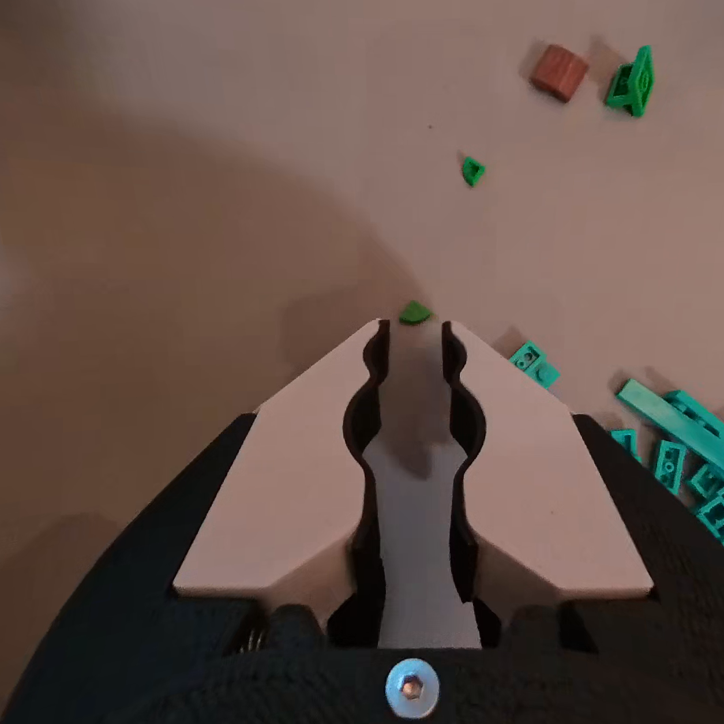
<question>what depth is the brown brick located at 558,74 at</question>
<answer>approx. 0.161 meters</answer>
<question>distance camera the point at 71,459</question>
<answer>approx. 0.164 meters</answer>
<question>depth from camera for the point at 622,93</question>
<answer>approx. 0.161 meters</answer>
